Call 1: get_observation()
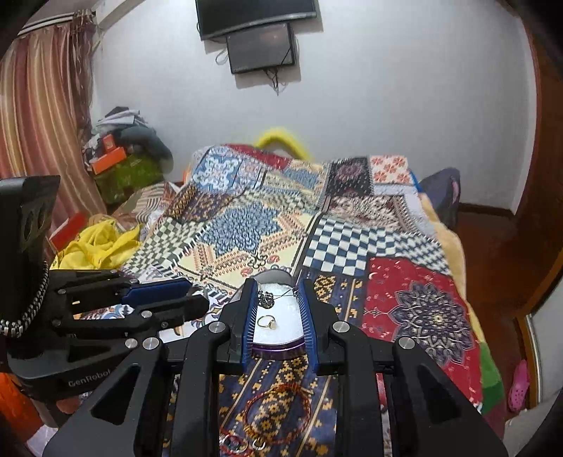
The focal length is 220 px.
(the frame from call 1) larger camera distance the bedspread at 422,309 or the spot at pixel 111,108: The spot at pixel 111,108.
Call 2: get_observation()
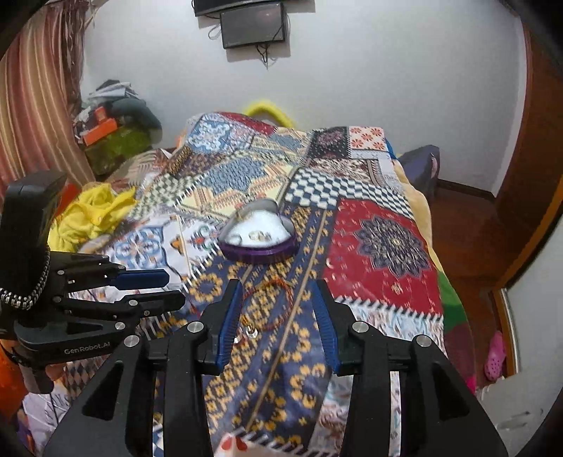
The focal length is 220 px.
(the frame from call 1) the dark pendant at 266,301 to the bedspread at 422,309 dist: 18.1 centimetres.
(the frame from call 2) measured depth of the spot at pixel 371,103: 112.1 centimetres.
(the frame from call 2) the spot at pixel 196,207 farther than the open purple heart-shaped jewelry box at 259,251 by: 10.6 centimetres.
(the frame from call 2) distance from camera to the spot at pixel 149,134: 153.3 centimetres.
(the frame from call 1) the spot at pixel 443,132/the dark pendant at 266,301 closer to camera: The dark pendant at 266,301.
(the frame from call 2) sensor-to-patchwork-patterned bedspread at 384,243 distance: 26.6 centimetres.
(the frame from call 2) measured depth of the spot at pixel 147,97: 130.0 centimetres.
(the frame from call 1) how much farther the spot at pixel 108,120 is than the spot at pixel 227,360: 107.9 centimetres.
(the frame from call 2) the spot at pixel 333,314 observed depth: 8.5 centimetres.
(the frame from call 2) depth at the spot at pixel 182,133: 73.0 centimetres.
